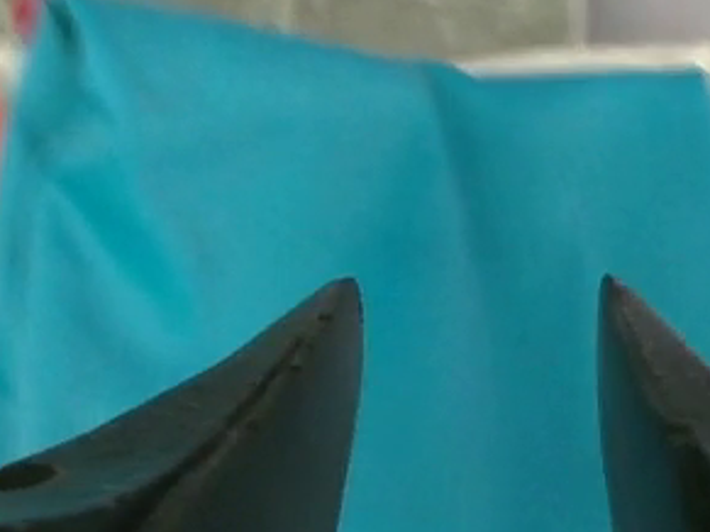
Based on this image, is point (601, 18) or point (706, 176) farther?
point (601, 18)

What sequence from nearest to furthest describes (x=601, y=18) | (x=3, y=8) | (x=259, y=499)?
(x=259, y=499) < (x=3, y=8) < (x=601, y=18)

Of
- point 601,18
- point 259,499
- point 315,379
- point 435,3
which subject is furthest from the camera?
point 601,18

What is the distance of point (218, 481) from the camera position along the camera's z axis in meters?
0.08

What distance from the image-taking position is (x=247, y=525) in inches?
3.26

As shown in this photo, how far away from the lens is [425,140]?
0.904 feet

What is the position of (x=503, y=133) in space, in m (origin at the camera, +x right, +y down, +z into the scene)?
(0.046, -0.041, 0.294)

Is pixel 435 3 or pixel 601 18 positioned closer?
pixel 435 3

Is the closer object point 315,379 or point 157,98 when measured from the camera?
point 315,379

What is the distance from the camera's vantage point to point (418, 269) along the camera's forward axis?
26.9 cm

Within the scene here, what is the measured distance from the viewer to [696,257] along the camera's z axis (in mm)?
304

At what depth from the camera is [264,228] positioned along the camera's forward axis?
250 millimetres

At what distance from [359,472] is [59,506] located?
19.1cm

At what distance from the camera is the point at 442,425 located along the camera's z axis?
26.5 cm

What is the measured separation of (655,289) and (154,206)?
15.6cm

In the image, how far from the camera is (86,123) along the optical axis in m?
0.23

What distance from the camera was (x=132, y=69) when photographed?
23.4 cm

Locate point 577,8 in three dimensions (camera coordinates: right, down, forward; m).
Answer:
(0.098, -0.114, 0.410)

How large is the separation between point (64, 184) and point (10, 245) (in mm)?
19

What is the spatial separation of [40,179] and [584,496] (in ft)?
0.56

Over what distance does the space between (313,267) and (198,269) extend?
0.098 feet

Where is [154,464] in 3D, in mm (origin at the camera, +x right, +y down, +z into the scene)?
(-16, 16, 84)
